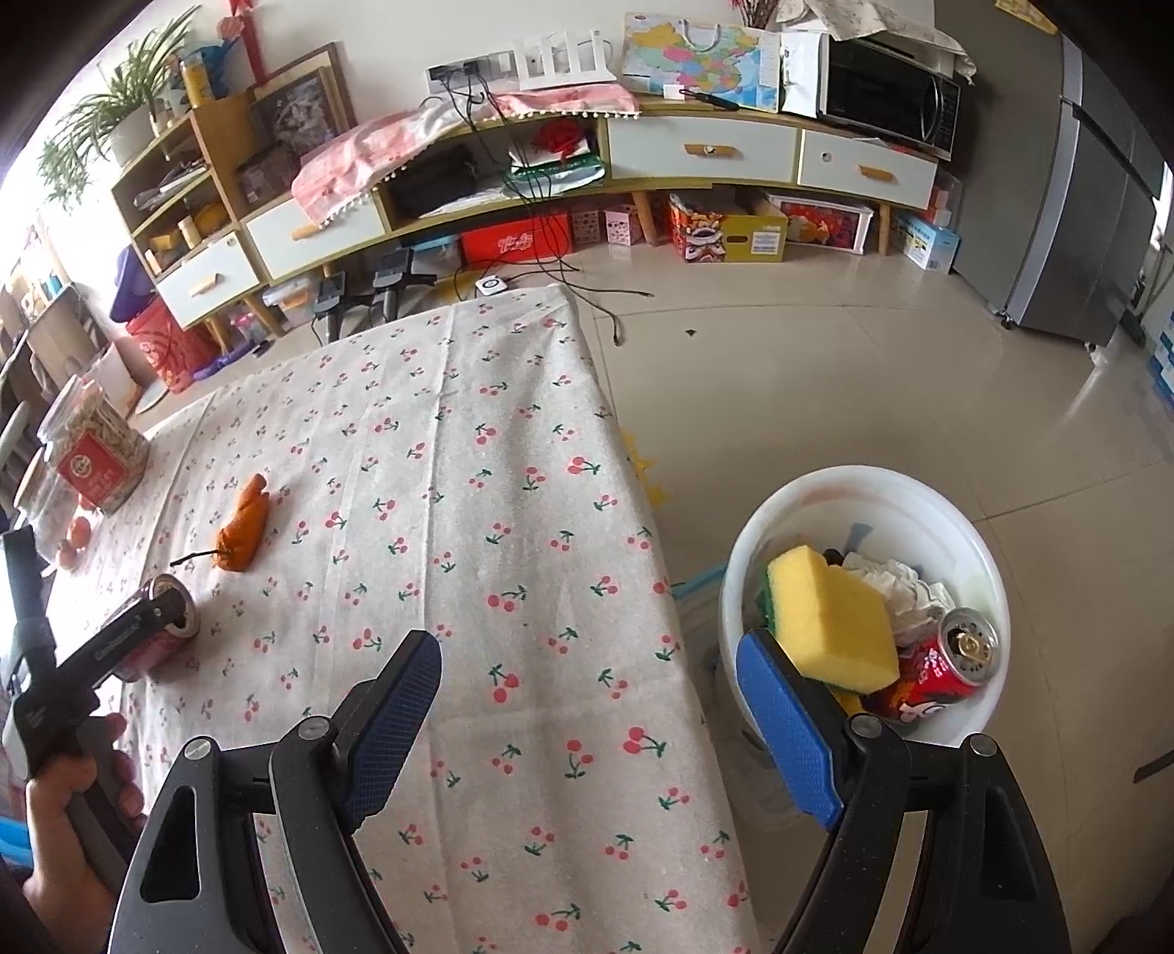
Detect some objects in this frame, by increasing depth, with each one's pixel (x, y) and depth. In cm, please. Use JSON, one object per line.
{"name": "yellow sponge", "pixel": [835, 629], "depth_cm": 18.2}
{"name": "crumpled white tissue", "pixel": [915, 607], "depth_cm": 22.8}
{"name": "white trash bin", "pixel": [881, 514], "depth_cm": 25.9}
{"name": "yellow cardboard box", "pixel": [706, 225], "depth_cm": 87.7}

